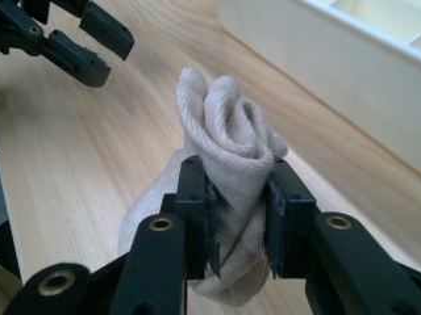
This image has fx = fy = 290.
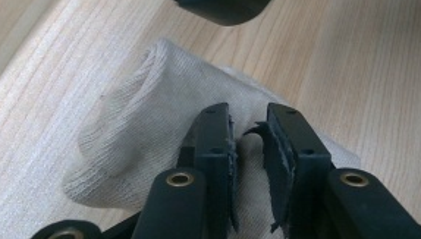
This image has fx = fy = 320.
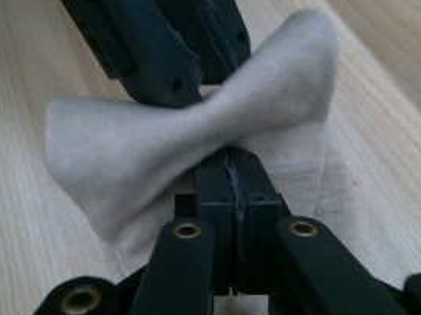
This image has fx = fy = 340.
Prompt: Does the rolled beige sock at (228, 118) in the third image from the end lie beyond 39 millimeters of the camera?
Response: Yes.

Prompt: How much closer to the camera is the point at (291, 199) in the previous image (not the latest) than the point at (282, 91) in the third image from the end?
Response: 154 millimeters.

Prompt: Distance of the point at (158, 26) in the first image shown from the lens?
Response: 307 millimeters.

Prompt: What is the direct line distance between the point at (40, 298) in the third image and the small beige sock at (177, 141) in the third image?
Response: 76 millimeters.

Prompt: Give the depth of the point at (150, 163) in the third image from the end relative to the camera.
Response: 216 millimeters.

